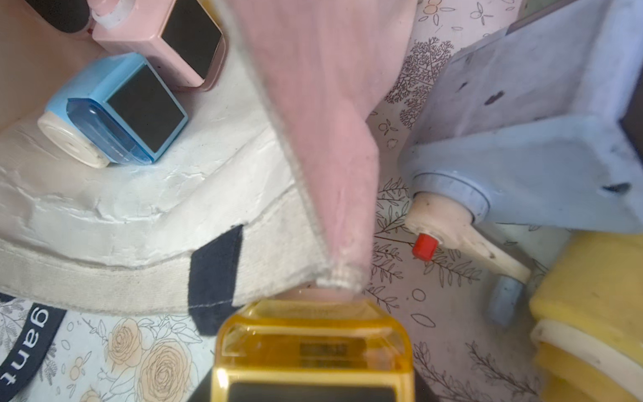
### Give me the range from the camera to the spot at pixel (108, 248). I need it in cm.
It's 18.8 centimeters away.

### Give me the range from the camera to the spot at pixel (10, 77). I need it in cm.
It's 20.8 centimeters away.

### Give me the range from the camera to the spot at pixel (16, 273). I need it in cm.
It's 17.0 centimeters away.

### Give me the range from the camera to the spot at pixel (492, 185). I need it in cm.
It's 11.2 centimeters away.

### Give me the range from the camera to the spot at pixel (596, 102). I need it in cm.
It's 7.5 centimeters away.

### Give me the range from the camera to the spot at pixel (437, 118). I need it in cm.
It's 12.3 centimeters away.

